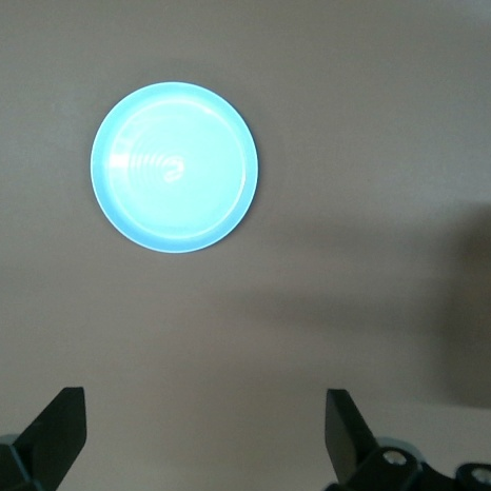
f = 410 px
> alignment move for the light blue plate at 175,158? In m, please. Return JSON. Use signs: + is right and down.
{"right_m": -0.05, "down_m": -0.15}
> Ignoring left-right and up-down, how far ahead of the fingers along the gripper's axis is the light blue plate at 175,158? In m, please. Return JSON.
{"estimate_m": 0.31}
